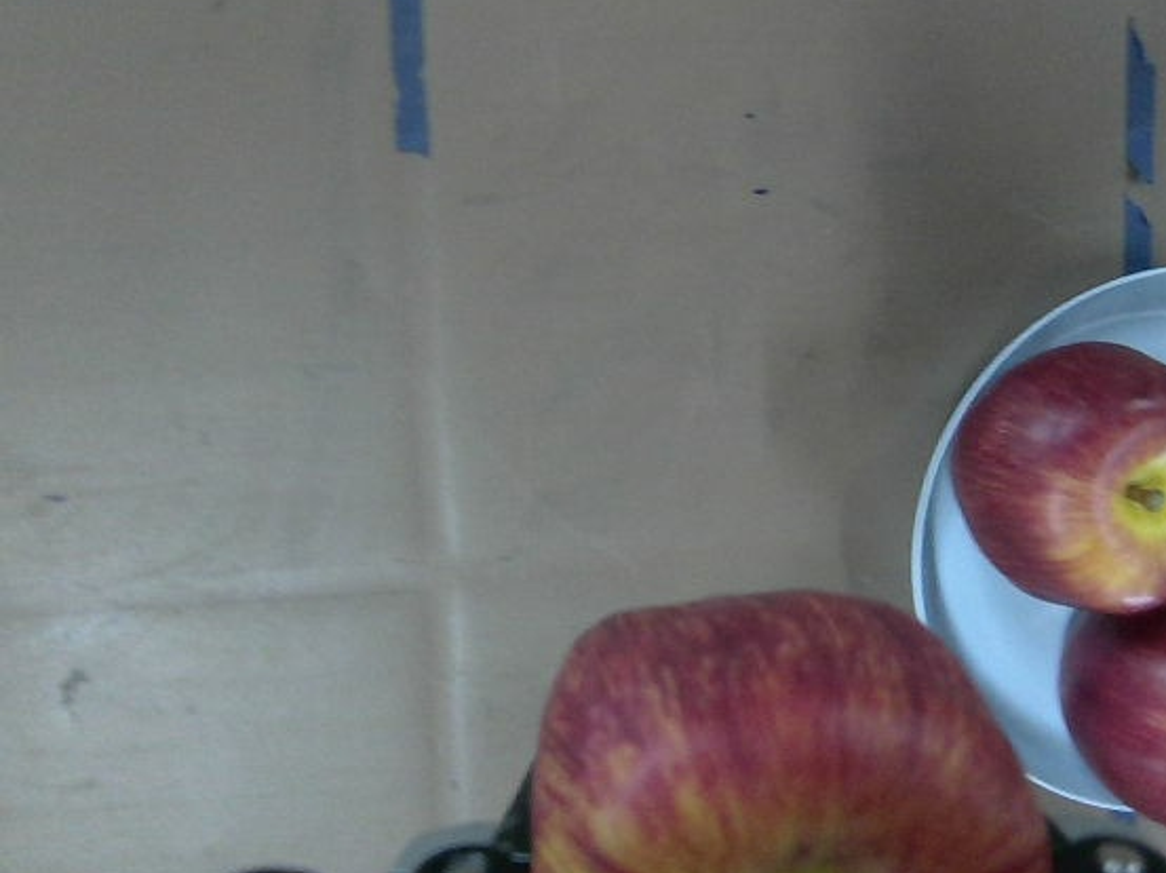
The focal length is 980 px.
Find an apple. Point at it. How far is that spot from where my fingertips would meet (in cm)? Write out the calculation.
Where the fingertips would meet: at (752, 766), depth ≈ 16.0 cm
Apple: at (774, 753), depth ≈ 11.0 cm
Ahead = object depth - fingertip depth = 11.0 - 16.0 = -5.0 cm
Right of the fingertips ≈ -0.1 cm
Down from the fingertips ≈ -2.0 cm
Total distance = √(ahead² + right² + down²) = √((-5.0)² + (-0.1)² + (-2.0)²) = 5.4 cm
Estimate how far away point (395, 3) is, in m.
0.295
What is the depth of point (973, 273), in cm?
32.1
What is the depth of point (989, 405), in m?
0.280
